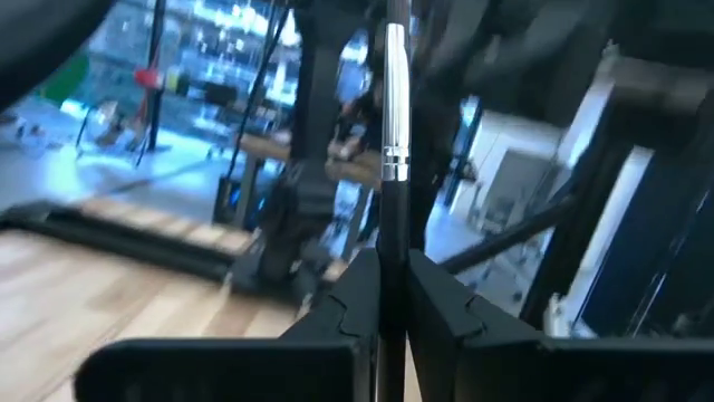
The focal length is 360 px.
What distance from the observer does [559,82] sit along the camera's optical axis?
16.7 cm

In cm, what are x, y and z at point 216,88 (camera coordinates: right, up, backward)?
(-148.7, 120.8, -375.7)

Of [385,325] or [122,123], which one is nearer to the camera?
[385,325]

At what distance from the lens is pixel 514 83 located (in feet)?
0.563

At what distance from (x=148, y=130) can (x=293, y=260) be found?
13.179 feet

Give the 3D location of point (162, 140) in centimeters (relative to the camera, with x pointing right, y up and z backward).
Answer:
(-213.8, 69.8, -389.7)

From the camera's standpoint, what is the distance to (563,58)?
163mm

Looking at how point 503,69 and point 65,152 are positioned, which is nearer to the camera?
point 503,69

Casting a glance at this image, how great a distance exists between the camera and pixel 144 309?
40.6 centimetres

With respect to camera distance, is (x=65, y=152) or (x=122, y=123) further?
(x=122, y=123)

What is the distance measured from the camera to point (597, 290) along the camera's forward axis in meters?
2.454

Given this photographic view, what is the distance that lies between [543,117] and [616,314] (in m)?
2.677

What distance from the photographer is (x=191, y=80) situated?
375.3cm

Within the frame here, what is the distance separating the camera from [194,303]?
44.1cm

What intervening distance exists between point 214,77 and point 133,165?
1221mm

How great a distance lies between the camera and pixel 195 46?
3.827 m

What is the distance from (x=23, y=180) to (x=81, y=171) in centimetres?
47.2

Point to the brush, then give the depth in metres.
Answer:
(393,133), 0.101 metres
